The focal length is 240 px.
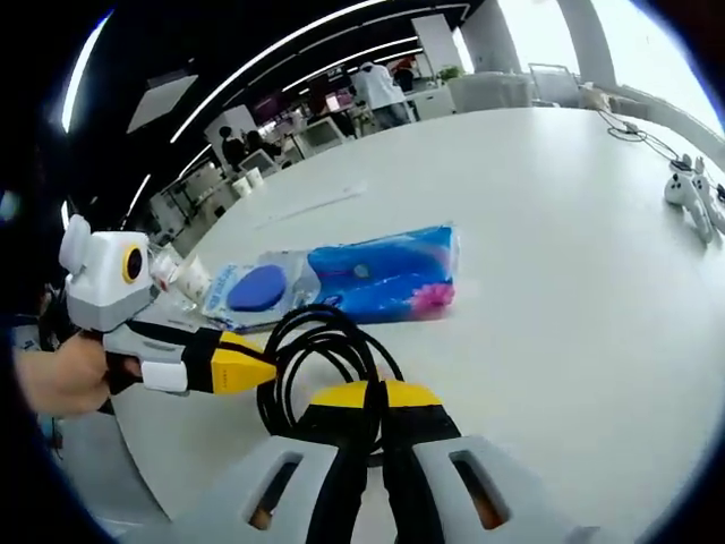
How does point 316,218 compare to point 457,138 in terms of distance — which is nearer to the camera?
point 316,218

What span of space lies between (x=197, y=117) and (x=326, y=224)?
18.833 ft

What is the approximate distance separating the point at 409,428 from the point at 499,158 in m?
0.427

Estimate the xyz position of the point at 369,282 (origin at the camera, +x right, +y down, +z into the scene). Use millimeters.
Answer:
(-4, 6, 216)

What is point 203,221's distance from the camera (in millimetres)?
3748

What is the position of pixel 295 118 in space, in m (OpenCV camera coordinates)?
(-1.145, -2.291, 2.791)

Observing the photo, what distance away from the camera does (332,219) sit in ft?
1.209

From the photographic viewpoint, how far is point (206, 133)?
138.93 inches

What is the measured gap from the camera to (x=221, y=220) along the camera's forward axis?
80.2 cm

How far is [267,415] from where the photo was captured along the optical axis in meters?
0.136

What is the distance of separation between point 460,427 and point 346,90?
3504 millimetres

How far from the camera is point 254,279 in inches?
11.90

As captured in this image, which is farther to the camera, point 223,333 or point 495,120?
point 495,120

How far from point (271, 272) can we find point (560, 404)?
32.9 centimetres

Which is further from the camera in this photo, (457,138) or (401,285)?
(457,138)

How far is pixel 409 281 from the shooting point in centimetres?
19.9

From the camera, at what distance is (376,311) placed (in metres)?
0.193

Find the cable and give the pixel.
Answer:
(318, 348)
